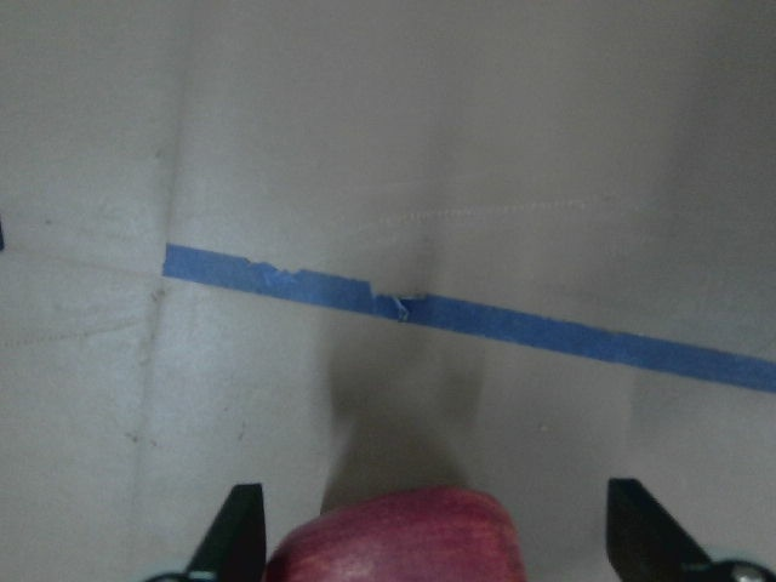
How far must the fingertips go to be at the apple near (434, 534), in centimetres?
2.1 centimetres

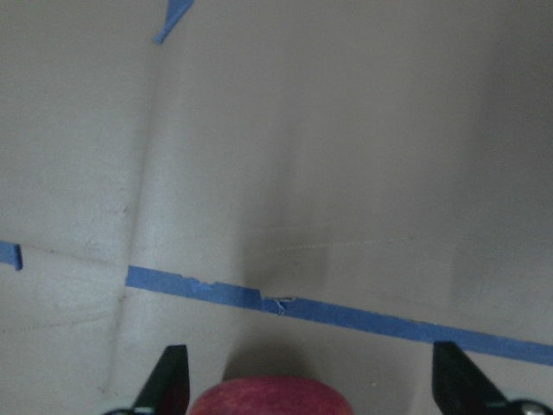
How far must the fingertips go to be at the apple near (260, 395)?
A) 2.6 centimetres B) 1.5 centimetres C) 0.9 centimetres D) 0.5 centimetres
A

